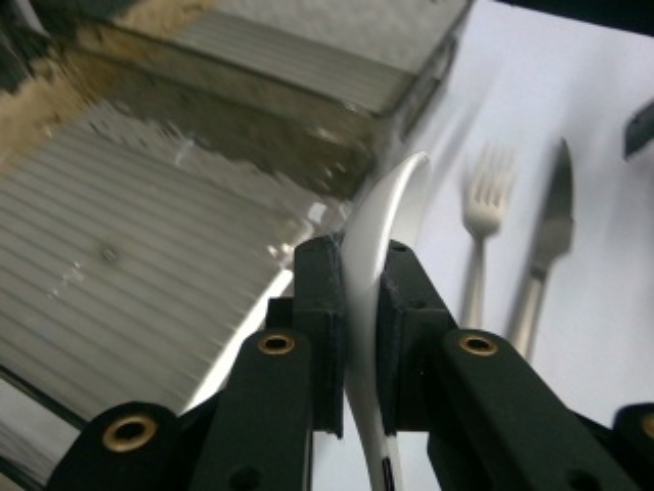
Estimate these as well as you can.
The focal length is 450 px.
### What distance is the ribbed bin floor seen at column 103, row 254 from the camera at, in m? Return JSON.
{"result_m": 0.255}

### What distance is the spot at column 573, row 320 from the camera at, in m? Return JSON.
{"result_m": 0.245}

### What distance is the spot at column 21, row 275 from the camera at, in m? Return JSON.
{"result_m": 0.246}

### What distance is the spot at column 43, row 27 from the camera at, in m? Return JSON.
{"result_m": 0.284}

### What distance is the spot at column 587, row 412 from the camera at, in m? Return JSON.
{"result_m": 0.219}

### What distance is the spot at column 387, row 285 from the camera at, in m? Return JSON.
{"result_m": 0.087}

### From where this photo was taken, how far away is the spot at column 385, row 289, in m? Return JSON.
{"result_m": 0.088}

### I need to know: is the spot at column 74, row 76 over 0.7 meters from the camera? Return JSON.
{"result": false}

